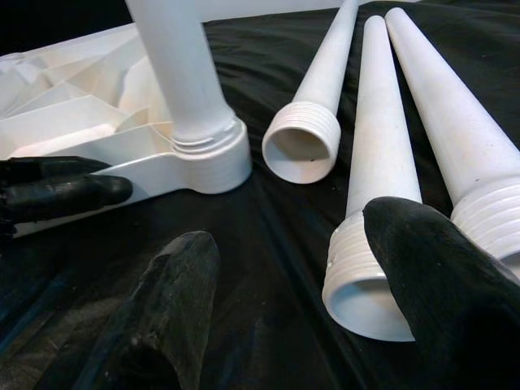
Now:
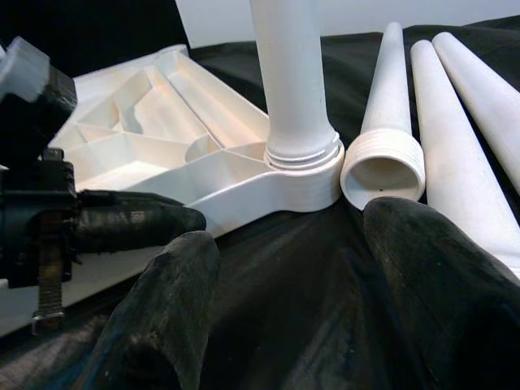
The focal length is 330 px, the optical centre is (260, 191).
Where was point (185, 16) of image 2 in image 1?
out of view
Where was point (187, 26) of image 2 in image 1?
out of view
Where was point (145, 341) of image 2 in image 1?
on the gripper
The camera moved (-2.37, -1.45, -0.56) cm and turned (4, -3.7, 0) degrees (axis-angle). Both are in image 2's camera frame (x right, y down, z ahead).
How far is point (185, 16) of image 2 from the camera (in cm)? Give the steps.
Match in image 1: out of view, so can't triangulate
Estimated depth ~ 64.7 cm
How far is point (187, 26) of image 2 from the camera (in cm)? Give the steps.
Match in image 1: out of view, so can't triangulate
Estimated depth ~ 65.4 cm
